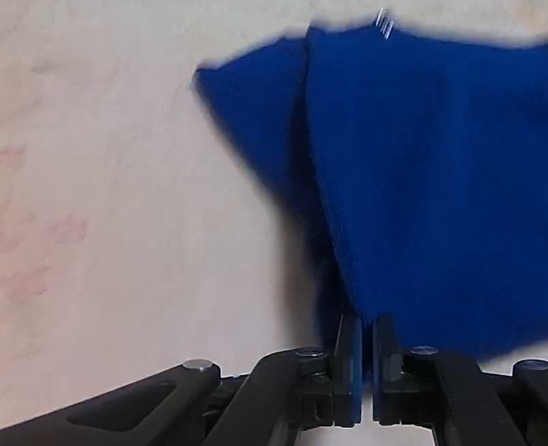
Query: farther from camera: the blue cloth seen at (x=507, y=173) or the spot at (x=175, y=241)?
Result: the blue cloth seen at (x=507, y=173)
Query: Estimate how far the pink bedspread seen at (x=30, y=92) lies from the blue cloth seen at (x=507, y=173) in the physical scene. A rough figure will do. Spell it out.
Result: twenty-nine centimetres
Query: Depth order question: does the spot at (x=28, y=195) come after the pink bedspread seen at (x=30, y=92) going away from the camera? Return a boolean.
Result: false
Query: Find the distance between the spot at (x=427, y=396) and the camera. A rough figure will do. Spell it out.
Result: nine centimetres
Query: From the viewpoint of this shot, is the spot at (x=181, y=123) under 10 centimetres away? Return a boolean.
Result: false
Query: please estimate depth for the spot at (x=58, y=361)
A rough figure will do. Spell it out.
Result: eighteen centimetres
